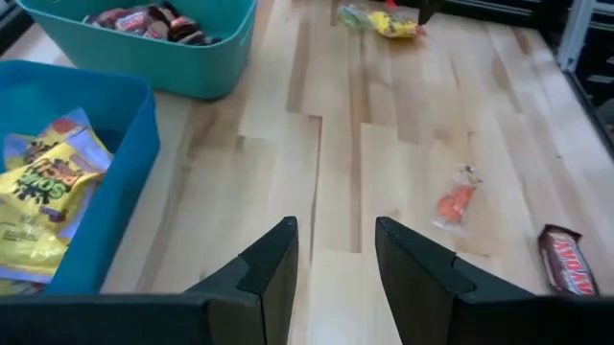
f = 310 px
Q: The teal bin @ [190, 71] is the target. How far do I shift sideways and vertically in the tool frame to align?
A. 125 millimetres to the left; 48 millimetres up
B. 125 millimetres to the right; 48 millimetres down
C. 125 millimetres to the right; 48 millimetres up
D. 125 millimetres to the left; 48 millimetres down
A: A
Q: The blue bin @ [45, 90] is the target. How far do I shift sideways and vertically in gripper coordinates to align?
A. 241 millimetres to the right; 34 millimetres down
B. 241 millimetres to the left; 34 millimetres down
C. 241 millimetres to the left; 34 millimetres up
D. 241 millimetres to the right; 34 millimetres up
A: C
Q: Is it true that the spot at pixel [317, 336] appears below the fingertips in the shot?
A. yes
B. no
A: A
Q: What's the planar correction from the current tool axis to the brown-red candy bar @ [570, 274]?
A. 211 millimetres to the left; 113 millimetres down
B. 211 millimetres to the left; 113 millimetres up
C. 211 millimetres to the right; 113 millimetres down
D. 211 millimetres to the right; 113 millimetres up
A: C
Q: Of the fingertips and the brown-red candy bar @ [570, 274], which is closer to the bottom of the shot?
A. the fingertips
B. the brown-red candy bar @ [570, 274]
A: B
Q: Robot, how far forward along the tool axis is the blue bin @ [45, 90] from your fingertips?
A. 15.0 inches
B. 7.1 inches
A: B
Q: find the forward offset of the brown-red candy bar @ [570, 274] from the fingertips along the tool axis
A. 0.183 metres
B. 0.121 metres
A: B
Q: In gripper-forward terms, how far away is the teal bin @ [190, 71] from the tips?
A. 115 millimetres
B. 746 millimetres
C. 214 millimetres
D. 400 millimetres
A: C
